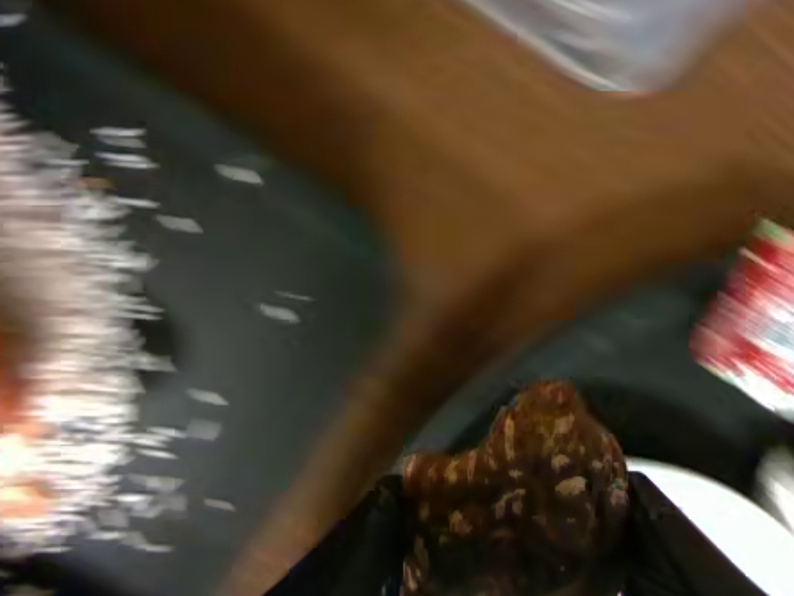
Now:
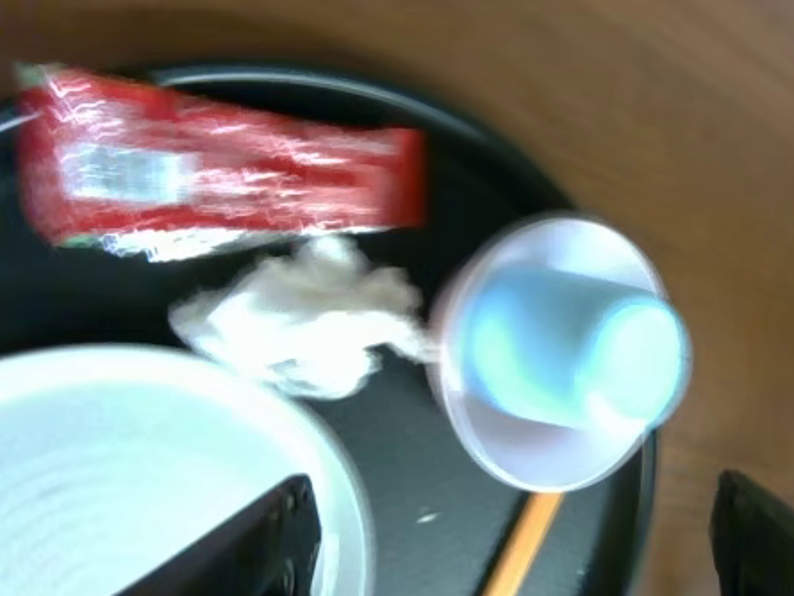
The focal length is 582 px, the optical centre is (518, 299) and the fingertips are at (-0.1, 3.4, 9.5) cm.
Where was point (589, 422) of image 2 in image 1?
out of view
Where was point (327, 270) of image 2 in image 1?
out of view
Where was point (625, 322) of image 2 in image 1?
out of view
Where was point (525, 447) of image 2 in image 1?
out of view
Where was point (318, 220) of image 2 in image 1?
out of view
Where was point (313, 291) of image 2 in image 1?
out of view
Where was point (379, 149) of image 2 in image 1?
out of view
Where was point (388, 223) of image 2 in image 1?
out of view
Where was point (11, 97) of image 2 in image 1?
[745, 241]
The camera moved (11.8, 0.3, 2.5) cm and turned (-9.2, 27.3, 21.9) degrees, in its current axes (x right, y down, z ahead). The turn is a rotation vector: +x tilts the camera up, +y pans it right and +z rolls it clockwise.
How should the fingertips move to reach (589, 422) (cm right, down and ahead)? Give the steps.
In image 1: out of view, so can't triangulate
Depth by eye ≈ 22.3 cm
Right of the camera = (x − centre x) × depth / focal length = (589 − 518) × 22.3 / 582 = 2.7 cm
Down from the camera = (y − centre y) × depth / focal length = (422 − 299) × 22.3 / 582 = 4.7 cm
Offset = (right, down, depth) − fingertips = (2.7, 4.7, 22.3) − (-0.1, 3.4, 9.5) = (2.8, 1.3, 12.8) cm
Would the fingertips close on that exact spot? no
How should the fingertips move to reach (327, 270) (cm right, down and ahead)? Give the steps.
In image 1: out of view, so can't triangulate
Depth by eye ≈ 23.7 cm
Right of the camera = (x − centre x) × depth / focal length = (327 − 518) × 23.7 / 582 = -7.8 cm
Down from the camera = (y − centre y) × depth / focal length = (270 − 299) × 23.7 / 582 = -1.2 cm
Offset = (right, down, depth) − fingertips = (-7.8, -1.2, 23.7) − (-0.1, 3.4, 9.5) = (-7.7, -4.6, 14.2) cm
Would the fingertips close on that exact spot? no
